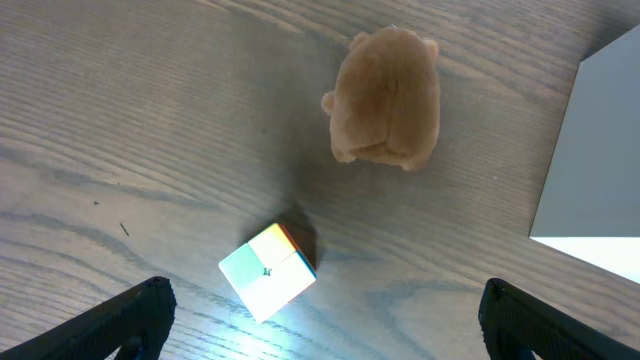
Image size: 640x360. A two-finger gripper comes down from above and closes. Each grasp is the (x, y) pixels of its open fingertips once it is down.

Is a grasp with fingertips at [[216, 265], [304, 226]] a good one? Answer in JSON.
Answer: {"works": true}

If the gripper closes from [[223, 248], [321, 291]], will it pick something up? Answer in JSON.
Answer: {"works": true}

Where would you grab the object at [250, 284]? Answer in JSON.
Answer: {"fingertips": [[234, 296], [311, 238]]}

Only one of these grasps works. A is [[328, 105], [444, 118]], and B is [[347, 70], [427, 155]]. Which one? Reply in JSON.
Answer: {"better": "A", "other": "slips"}

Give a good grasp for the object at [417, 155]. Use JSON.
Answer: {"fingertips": [[328, 88], [443, 109]]}

